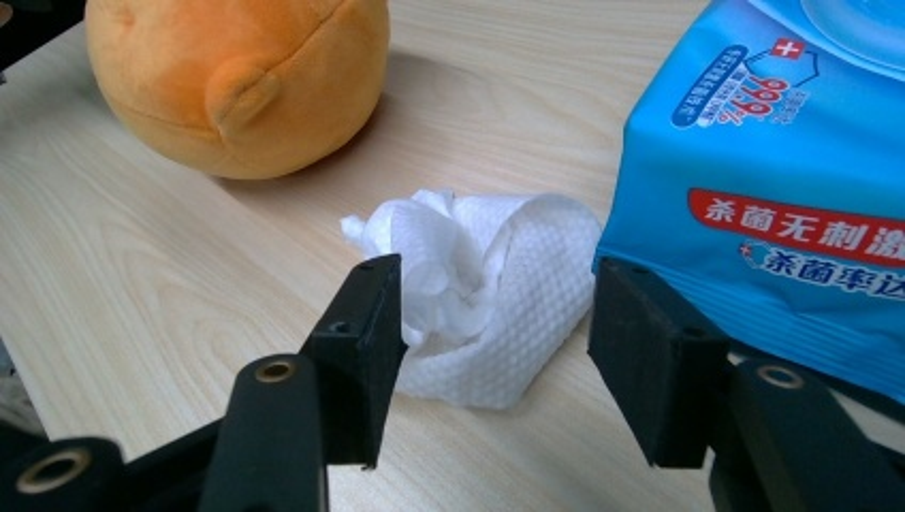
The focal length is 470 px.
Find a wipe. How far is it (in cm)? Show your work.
Location: (485, 291)
Opposite edges: (466, 406), (471, 197)
Apparent size = √((471 - 466)² + (406 - 197)²) = 209 px
Actual size ≈ 7.2 cm
Distance = focal length × actual size / apparent size = 470 × 7.2 / 209 = 16.2 cm
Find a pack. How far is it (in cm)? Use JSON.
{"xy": [792, 180], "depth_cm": 10.0}
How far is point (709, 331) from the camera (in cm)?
6.9
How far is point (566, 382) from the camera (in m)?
0.147
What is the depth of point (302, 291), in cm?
19.7
